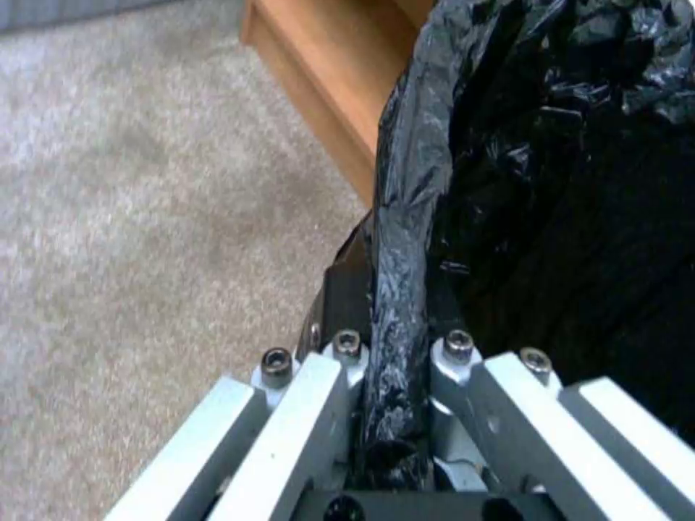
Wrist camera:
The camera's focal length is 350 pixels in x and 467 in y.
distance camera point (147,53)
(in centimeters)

45.0cm

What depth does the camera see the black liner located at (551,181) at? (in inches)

7.3in

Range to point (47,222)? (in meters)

0.324m

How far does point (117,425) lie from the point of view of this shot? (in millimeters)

287mm

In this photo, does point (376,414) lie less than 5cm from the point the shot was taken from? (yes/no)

no

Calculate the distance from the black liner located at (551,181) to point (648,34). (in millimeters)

58mm

